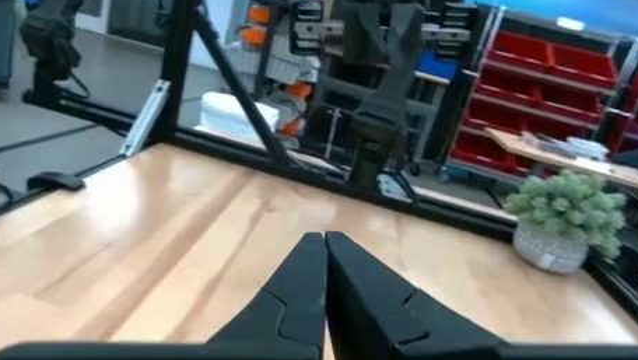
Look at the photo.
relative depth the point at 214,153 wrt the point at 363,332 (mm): 692
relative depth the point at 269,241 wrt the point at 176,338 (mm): 190
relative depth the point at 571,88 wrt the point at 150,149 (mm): 3119
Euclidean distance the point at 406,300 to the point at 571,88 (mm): 4345
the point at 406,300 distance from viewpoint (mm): 72
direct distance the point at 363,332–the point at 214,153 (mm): 720
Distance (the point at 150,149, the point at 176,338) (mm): 454
